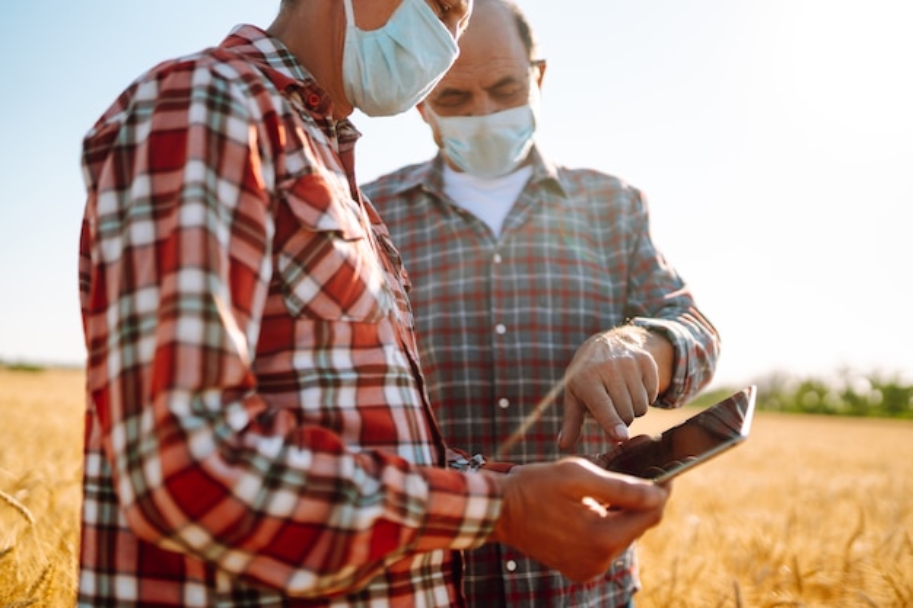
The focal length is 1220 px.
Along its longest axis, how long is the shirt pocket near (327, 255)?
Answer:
0.5 feet.
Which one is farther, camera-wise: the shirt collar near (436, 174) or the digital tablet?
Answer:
The shirt collar.
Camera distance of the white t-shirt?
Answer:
6.0 feet.
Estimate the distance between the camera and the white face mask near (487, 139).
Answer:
6.0 feet.
